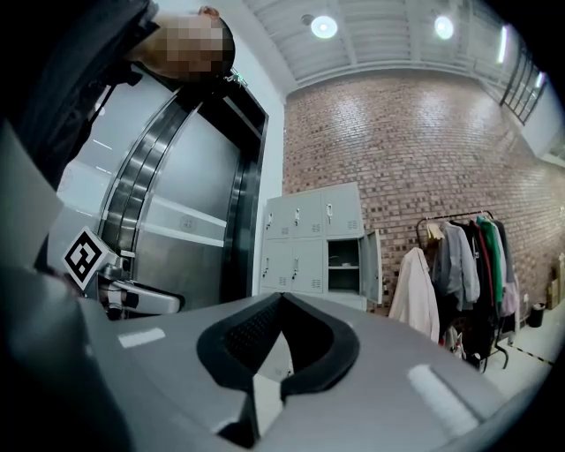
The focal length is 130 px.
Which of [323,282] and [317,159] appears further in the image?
[317,159]

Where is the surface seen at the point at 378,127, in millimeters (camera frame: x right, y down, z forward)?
(1373, -1424, 1440)

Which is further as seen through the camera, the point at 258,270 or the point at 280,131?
the point at 280,131

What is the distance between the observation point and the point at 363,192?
1.366 m

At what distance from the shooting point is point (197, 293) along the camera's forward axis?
85.0 cm

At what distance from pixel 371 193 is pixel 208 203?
1.651 metres

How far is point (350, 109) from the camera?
1.735 m

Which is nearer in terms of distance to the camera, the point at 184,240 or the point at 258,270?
the point at 184,240

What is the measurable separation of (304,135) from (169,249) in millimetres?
2376

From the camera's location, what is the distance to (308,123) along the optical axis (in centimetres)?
203.4

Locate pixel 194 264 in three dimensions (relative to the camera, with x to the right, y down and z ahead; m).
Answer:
(-0.672, 0.295, 0.876)

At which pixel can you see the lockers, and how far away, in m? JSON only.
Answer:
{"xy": [305, 232], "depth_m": 1.122}

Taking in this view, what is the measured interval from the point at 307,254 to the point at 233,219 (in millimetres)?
781

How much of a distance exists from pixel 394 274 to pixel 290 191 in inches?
61.54

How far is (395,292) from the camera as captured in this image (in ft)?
2.961

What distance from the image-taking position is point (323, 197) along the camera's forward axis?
112.7 centimetres

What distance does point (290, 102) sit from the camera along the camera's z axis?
2.500m

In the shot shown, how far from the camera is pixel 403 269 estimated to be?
859 millimetres
